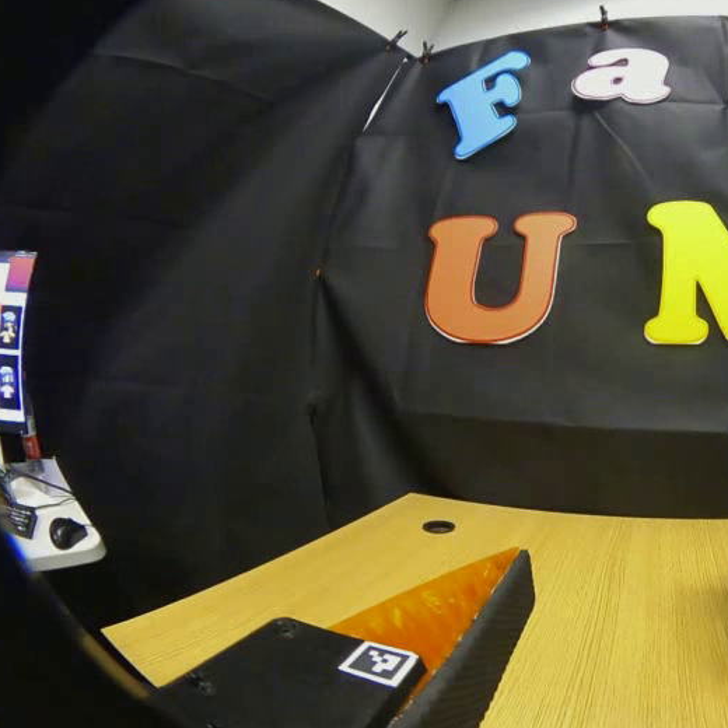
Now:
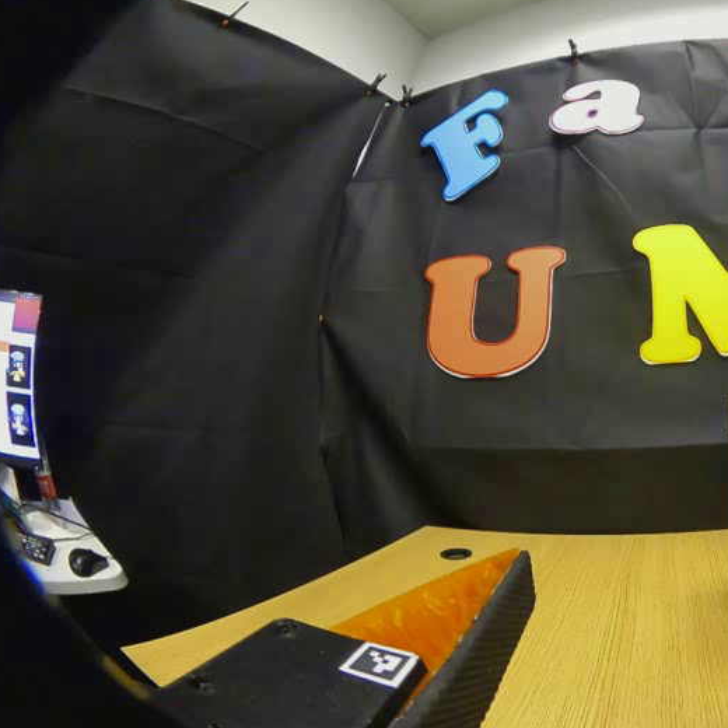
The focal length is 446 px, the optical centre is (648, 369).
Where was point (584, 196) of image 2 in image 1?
[601, 164]
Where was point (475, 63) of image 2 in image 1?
[501, 24]
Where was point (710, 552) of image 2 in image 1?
[699, 542]
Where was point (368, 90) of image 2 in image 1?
[388, 45]
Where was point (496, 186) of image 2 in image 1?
[510, 147]
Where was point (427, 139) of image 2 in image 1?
[443, 96]
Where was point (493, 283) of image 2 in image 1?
[498, 247]
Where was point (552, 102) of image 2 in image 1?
[576, 67]
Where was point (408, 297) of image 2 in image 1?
[409, 255]
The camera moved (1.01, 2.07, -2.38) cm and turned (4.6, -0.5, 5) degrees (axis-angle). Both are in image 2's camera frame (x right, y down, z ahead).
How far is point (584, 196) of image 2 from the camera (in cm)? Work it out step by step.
Match in image 1: (601, 164)
Lens distortion: too large to triangulate
Estimated depth ≈ 81.2 cm
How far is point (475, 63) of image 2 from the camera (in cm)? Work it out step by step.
Match in image 1: (501, 24)
Lens distortion: too large to triangulate
Estimated depth ≈ 91.1 cm
